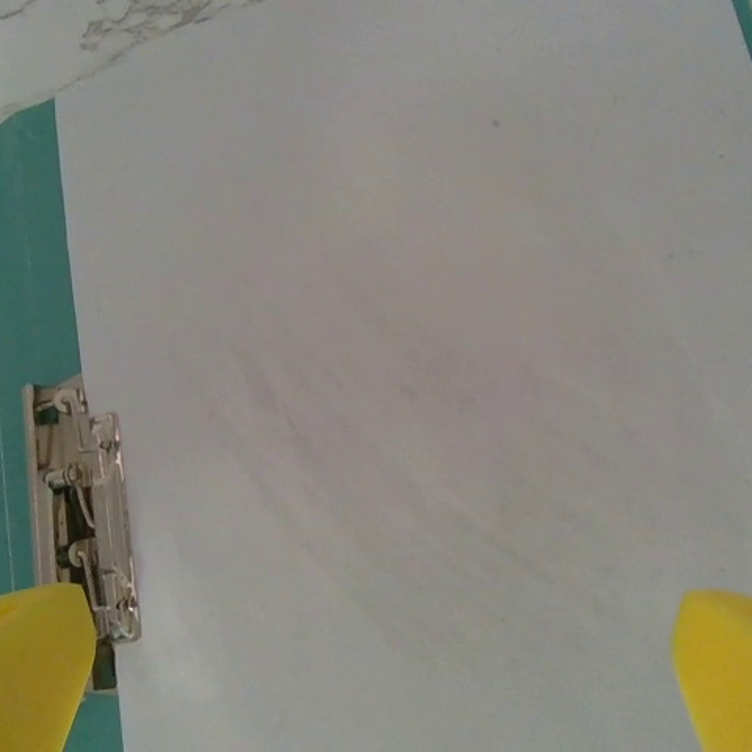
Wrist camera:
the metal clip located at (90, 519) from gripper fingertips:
5.5 in
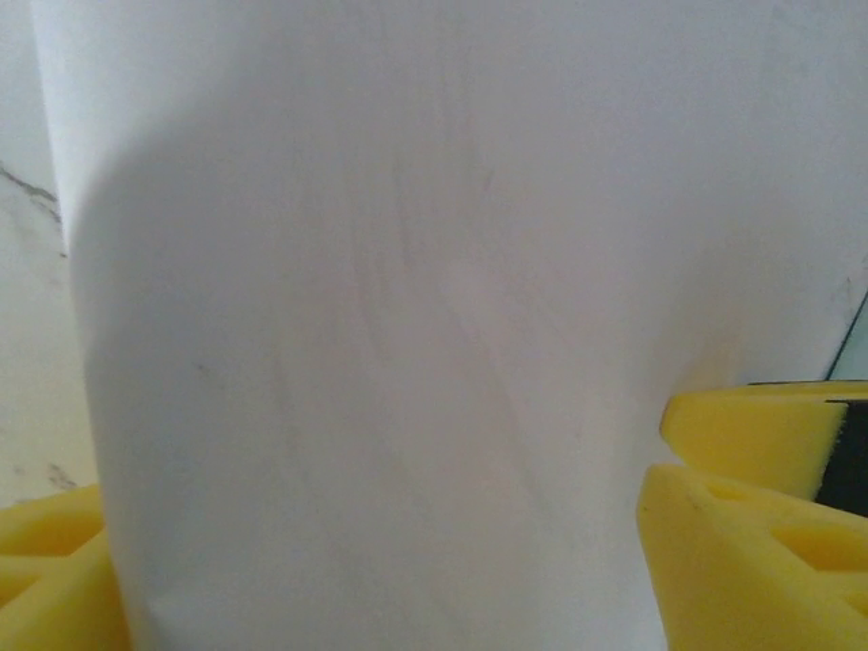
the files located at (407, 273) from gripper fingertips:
1.7 in
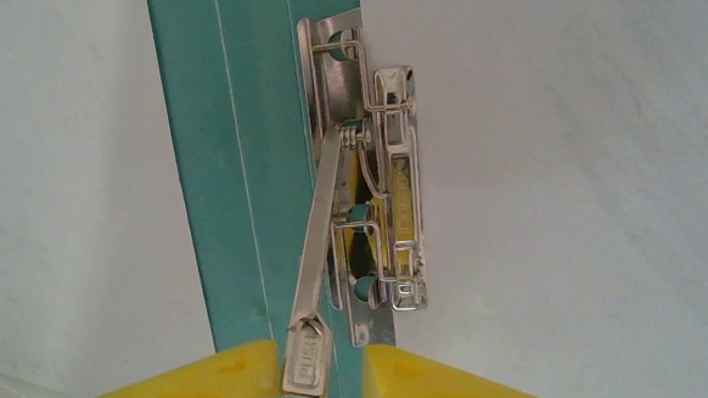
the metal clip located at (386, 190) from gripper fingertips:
2.1 in
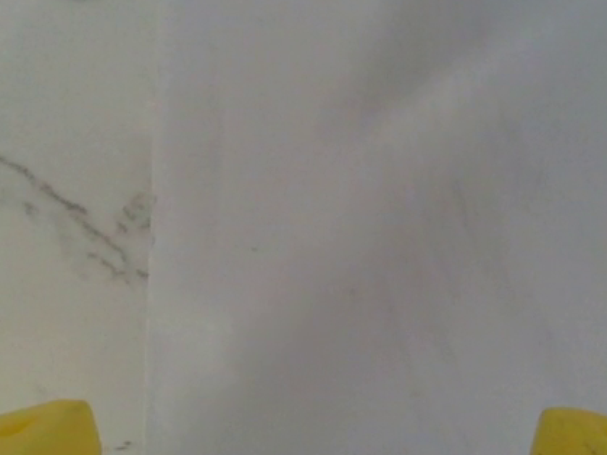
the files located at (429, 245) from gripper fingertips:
2.5 in
